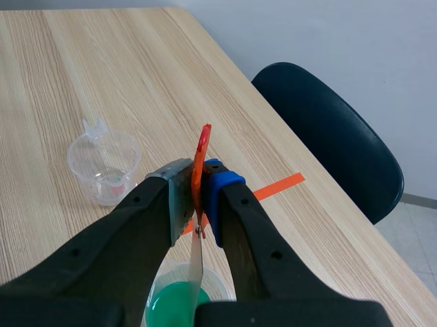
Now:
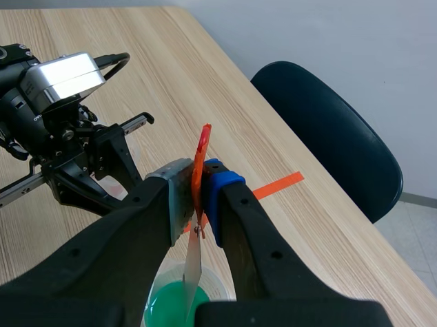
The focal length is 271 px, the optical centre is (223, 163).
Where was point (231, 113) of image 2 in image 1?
[232, 114]
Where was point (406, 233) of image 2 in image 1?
[406, 234]
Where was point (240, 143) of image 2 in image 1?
[240, 144]
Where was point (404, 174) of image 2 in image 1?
[405, 175]
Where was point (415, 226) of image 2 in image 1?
[415, 227]
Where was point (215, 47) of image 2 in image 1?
[216, 48]
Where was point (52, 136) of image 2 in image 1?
moved
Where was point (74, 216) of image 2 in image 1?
[75, 217]
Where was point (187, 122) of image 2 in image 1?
[188, 123]
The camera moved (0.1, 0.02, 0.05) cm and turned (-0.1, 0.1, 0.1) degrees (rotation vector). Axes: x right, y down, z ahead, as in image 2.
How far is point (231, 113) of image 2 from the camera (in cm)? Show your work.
In image 1: (232, 114)
Lens distortion: small
With the camera's turn undone = (232, 114) rotated by (0.1, -0.1, -0.1) degrees = (231, 113)
Disparity in x = 231 − 231 = 0 px, too small to triangulate
Estimated depth ≈ 59.2 cm
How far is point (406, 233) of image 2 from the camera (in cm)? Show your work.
In image 1: (406, 234)
Lens distortion: small
With the camera's turn undone = (406, 234) rotated by (0.1, -0.1, -0.1) degrees = (405, 233)
Disparity in x = 405 − 406 = -1 px, too small to triangulate
Estimated depth ≈ 142.7 cm
